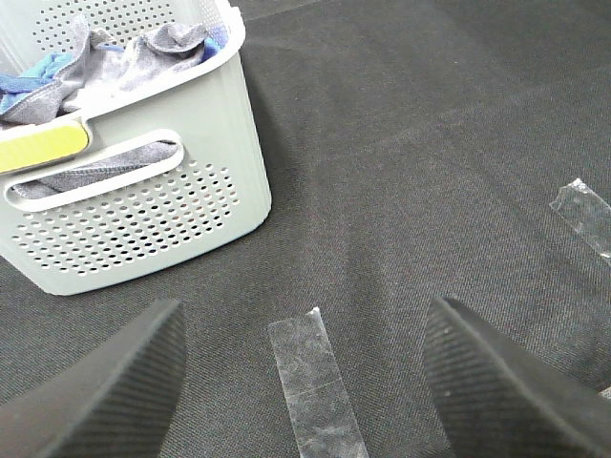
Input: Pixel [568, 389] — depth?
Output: 7.7 cm
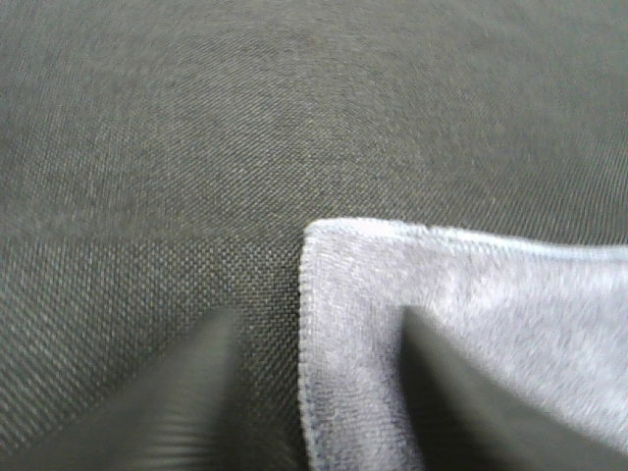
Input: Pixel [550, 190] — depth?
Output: 22.6 cm
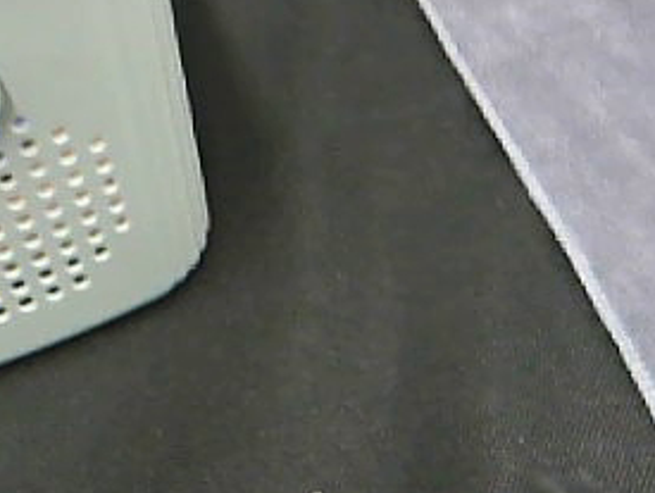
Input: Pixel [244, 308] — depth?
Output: 45.0 cm
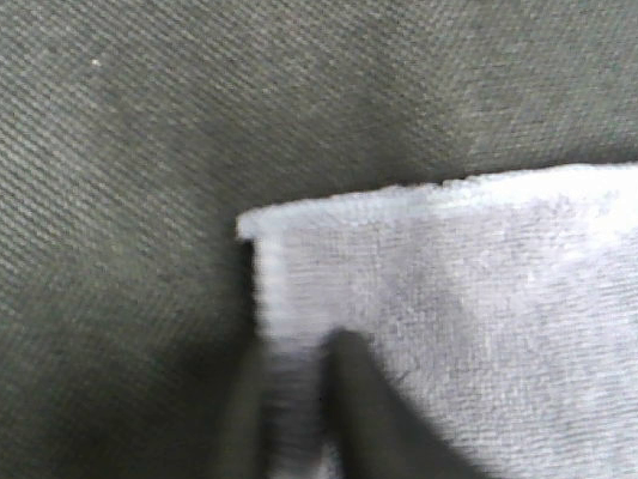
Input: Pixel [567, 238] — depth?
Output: 12.5 cm
